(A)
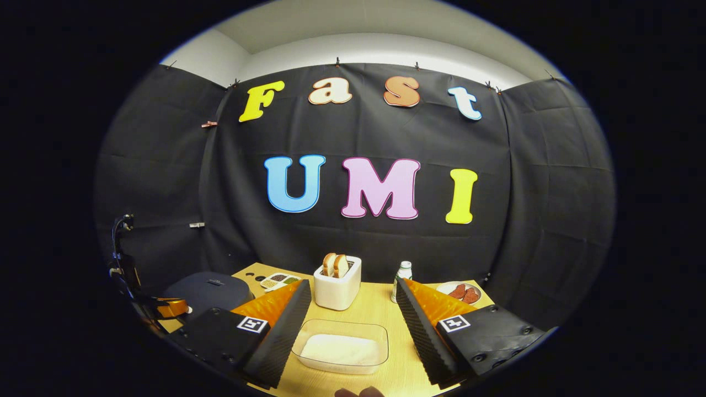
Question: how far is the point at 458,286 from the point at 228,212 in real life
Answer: Going straight from the point at 228,212 to the point at 458,286 covers 1198 mm.

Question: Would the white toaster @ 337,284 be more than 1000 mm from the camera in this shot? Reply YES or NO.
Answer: NO

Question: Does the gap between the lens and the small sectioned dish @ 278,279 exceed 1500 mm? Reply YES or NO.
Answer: NO

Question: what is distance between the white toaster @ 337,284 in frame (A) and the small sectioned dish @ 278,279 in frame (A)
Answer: The distance of the white toaster @ 337,284 in frame (A) from the small sectioned dish @ 278,279 in frame (A) is about 331 mm.

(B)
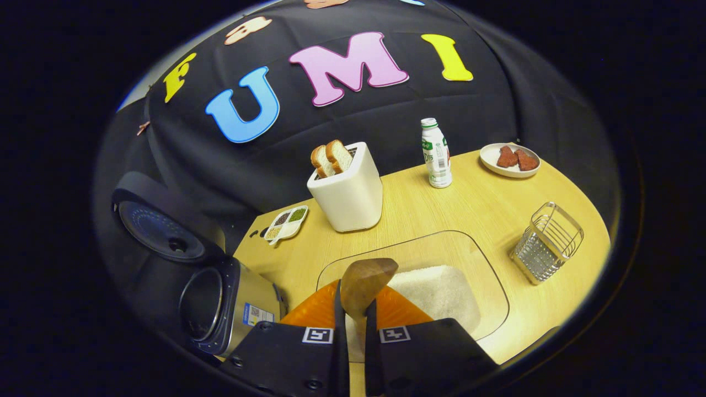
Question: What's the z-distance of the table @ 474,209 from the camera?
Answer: Along the camera's viewing axis, the table @ 474,209 is 333 mm out.

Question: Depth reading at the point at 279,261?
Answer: The estimated depth of the point at 279,261 from the camera is 414 mm.

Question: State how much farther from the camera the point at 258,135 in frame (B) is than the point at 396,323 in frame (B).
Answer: The range offset of the point at 258,135 in frame (B) beyond the point at 396,323 in frame (B) is 490 mm.

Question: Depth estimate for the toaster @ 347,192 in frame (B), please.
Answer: The distance from the camera to the toaster @ 347,192 in frame (B) is 348 mm.

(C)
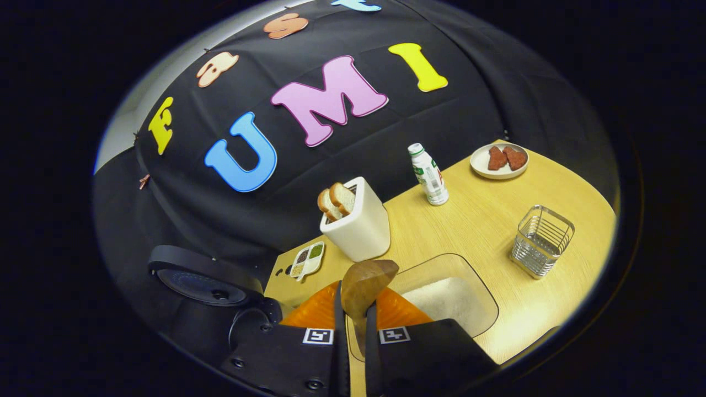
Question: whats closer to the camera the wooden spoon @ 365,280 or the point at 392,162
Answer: Between the point at 392,162 and the wooden spoon @ 365,280, the nearer to the camera turns out to be the wooden spoon @ 365,280.

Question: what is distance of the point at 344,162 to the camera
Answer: The camera sees the point at 344,162 at a depth of 660 mm.

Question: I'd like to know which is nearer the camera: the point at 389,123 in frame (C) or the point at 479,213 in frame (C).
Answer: For the point at 389,123 in frame (C) versus the point at 479,213 in frame (C), closer to the camera is the point at 479,213 in frame (C).

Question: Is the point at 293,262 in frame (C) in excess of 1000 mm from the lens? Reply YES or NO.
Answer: NO

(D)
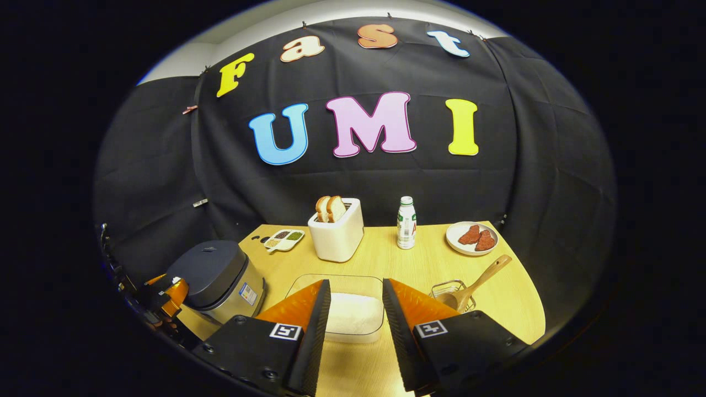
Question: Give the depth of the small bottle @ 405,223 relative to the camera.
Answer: From the lens, the small bottle @ 405,223 is about 547 mm away.

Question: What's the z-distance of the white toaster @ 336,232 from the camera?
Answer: The white toaster @ 336,232 sits 506 mm from the camera.

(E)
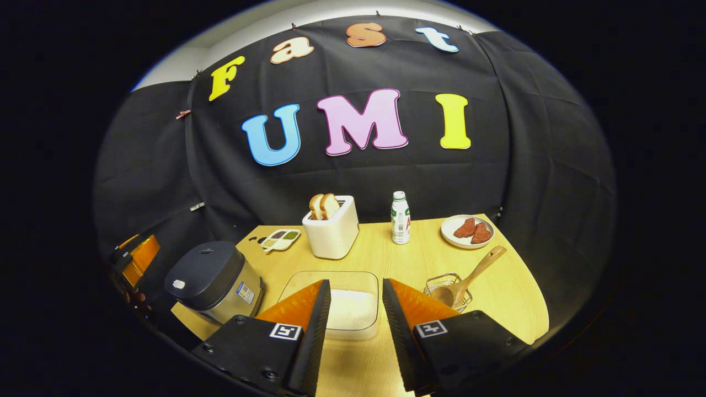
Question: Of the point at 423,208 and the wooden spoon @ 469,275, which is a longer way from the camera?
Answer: Given the point at 423,208 and the wooden spoon @ 469,275, the farther one from the lens is the point at 423,208.

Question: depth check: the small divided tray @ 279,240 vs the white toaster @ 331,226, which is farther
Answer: Of the two, the small divided tray @ 279,240 and the white toaster @ 331,226, the farther is the small divided tray.

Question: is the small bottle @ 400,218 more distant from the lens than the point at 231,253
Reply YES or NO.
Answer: YES

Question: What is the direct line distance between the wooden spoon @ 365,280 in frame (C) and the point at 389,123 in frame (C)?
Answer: The distance from the wooden spoon @ 365,280 in frame (C) to the point at 389,123 in frame (C) is 660 mm.

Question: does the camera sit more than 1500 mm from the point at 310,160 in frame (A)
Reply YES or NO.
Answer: NO

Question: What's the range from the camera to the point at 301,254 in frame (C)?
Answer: Seen from the camera, the point at 301,254 in frame (C) lies at a depth of 628 mm.

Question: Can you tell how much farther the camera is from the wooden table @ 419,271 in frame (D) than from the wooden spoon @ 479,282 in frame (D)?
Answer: The camera's distance to the wooden table @ 419,271 in frame (D) is greater than its distance to the wooden spoon @ 479,282 in frame (D) by 219 mm.

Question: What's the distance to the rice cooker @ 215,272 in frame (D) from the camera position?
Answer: As far as I can tell, the rice cooker @ 215,272 in frame (D) is 258 mm from the camera.

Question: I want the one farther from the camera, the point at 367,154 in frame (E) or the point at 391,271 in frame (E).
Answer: From the camera's viewpoint, the farther of the point at 367,154 in frame (E) and the point at 391,271 in frame (E) is the point at 367,154 in frame (E).

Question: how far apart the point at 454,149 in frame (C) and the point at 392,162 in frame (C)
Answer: In the real scene, the point at 454,149 in frame (C) and the point at 392,162 in frame (C) are separated by 307 mm, point to point.

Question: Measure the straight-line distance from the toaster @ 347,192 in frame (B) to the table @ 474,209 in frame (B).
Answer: distance from the toaster @ 347,192 in frame (B) to the table @ 474,209 in frame (B) is roughly 284 mm

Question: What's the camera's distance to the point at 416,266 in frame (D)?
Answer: From the lens, the point at 416,266 in frame (D) is about 495 mm away.

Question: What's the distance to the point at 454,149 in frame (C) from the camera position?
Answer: Seen from the camera, the point at 454,149 in frame (C) lies at a depth of 668 mm.

